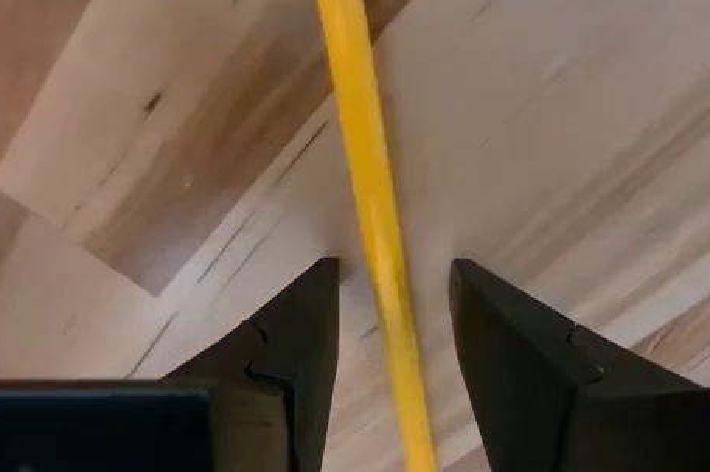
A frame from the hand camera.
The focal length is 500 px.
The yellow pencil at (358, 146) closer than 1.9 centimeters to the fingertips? nope
